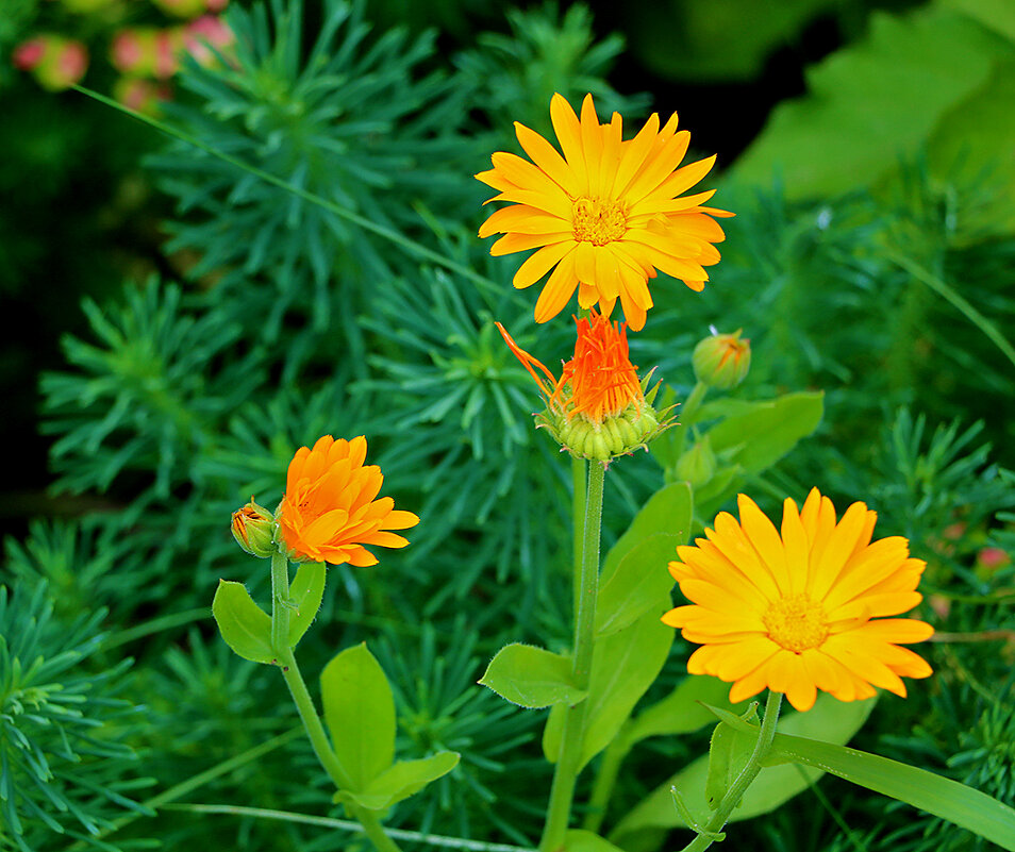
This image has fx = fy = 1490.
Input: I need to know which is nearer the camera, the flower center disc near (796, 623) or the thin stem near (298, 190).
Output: flower center disc
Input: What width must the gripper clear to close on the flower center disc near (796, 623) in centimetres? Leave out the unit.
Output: 1.2
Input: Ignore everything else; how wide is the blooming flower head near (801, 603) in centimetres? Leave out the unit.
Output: 4.7
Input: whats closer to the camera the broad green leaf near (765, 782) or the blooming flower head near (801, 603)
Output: blooming flower head
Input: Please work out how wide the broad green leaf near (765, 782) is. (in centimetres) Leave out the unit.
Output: 1.8
